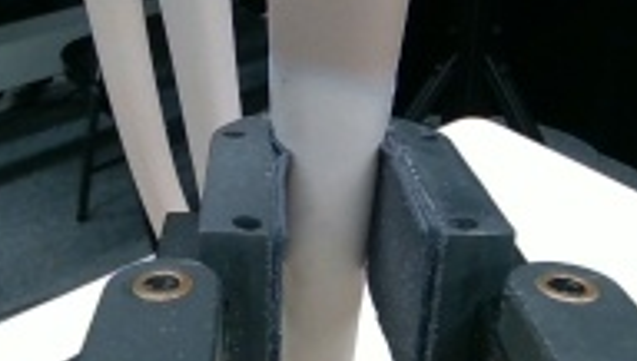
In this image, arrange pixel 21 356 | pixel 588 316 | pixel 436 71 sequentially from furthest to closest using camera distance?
pixel 436 71 > pixel 21 356 > pixel 588 316

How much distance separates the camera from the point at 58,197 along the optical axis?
5.517 ft

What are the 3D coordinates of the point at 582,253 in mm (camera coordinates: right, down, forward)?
(187, 52, 524)

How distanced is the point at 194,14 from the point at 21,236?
1.557 metres

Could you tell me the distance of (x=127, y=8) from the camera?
166mm

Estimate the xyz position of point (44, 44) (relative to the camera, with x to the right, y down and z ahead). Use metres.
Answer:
(-0.623, -0.309, 1.602)

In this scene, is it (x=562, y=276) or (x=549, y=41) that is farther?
(x=549, y=41)

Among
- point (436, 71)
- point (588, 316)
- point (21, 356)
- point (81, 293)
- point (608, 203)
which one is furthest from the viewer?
point (436, 71)

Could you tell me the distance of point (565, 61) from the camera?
158.8 centimetres

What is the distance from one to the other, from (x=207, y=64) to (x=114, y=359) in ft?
0.318

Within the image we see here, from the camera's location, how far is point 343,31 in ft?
0.285

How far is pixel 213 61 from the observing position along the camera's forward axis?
0.496ft

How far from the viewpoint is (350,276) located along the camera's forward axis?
0.360 ft

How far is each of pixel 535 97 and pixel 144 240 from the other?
37.40 inches

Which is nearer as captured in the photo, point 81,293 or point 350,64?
point 350,64

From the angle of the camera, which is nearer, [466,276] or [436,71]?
[466,276]

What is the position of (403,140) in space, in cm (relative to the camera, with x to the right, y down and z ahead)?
(1.2, -0.6, 10.2)

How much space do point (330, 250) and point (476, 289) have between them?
0.027 m

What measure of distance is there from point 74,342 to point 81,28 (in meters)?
1.334

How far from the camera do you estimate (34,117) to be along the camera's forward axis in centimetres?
199.4

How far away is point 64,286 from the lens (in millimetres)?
1422

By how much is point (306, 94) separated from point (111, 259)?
4.834ft

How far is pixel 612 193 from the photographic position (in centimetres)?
58.5
